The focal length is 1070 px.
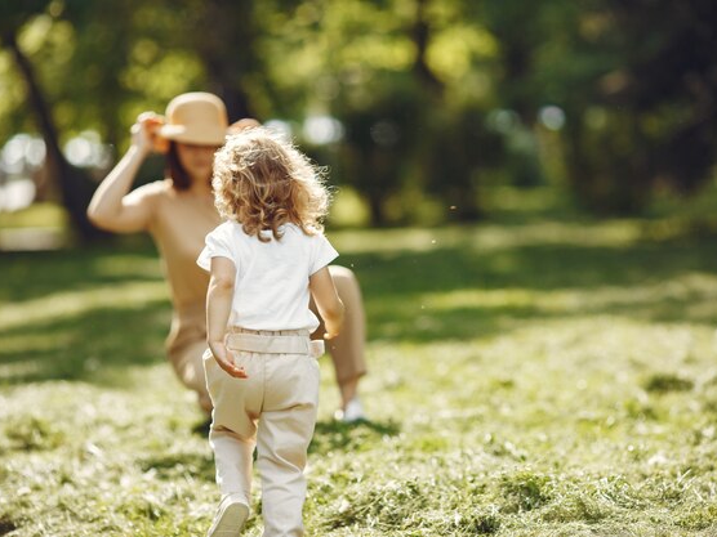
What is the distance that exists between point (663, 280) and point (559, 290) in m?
1.44

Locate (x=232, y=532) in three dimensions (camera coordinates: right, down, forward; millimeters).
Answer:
(-461, 969, 3937)

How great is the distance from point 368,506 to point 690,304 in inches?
292

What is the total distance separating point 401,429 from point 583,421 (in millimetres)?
1027

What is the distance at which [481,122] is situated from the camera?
24.2m

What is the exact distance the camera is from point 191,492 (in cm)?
501

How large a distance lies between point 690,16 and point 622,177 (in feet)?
22.4

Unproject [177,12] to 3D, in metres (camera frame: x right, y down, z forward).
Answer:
(-3.48, -4.94, 20.68)

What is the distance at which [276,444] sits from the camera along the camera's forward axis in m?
3.94

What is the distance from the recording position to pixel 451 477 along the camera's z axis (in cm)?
467

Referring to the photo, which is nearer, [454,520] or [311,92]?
[454,520]

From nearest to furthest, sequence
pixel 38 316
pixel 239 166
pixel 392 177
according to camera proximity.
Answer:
pixel 239 166, pixel 38 316, pixel 392 177

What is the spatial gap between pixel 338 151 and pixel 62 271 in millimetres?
7290

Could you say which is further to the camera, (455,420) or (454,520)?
(455,420)

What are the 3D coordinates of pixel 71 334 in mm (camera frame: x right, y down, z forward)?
(-3047, 699, 11436)

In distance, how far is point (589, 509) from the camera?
4146mm

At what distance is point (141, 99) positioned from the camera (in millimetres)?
26237

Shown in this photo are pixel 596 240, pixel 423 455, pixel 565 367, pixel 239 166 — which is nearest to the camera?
pixel 239 166

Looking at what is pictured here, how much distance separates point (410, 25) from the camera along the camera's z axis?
32827mm

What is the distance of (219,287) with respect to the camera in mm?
3799

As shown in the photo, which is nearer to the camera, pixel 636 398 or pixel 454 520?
pixel 454 520

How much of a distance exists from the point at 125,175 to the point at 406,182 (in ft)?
61.4

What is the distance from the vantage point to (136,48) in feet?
77.5
